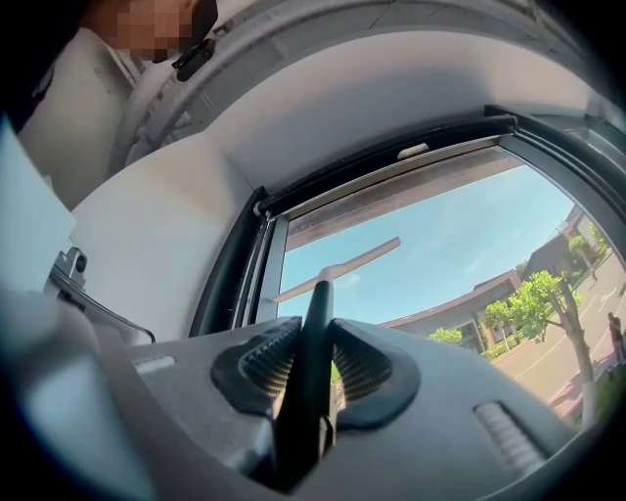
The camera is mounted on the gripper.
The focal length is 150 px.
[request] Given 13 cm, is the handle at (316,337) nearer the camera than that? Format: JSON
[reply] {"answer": true}
